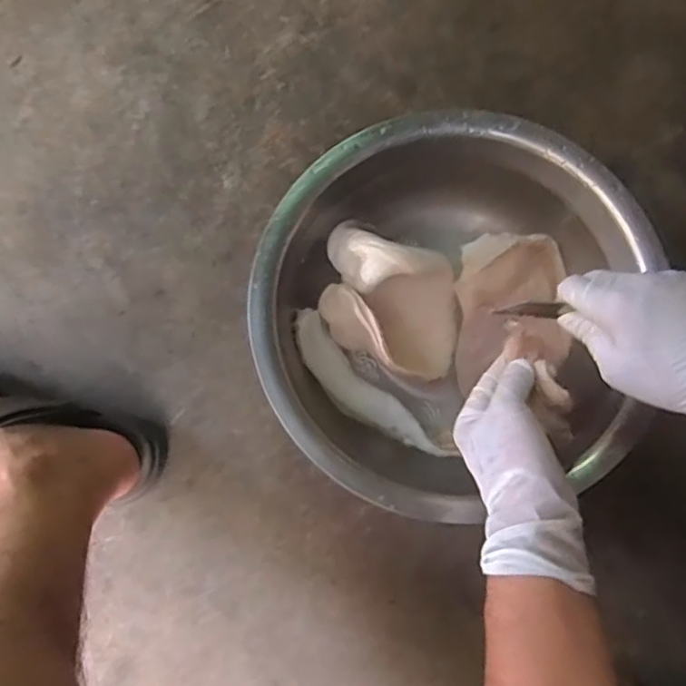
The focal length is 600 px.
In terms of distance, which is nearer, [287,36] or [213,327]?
[213,327]

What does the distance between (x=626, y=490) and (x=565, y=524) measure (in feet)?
0.746

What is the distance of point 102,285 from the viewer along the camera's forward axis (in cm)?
60.0

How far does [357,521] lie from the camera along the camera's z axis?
1.835 ft

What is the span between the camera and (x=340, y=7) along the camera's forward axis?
657mm

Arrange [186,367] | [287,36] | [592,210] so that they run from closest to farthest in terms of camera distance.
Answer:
[592,210], [186,367], [287,36]

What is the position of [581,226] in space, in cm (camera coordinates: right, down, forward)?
(21.3, -10.4, 53.4)

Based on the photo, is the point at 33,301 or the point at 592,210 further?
the point at 33,301

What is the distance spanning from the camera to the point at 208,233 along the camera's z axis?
60.6cm

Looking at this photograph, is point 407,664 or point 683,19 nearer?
point 407,664

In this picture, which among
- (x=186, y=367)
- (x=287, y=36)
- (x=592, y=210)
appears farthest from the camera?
(x=287, y=36)

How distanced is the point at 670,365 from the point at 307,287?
299mm

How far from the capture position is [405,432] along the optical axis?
530 mm

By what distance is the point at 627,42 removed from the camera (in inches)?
25.85

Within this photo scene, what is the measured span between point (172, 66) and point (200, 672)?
60.7 centimetres

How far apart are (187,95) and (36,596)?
0.505 m

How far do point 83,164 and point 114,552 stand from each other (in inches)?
15.44

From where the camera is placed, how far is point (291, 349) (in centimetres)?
52.0

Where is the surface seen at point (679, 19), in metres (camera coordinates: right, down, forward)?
(0.370, -0.356, 0.657)

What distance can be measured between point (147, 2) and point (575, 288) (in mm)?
568

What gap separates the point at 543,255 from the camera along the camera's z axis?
55.3 cm

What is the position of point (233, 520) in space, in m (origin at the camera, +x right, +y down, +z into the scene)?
(-0.101, 0.164, 0.551)

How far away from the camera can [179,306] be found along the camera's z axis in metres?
0.593
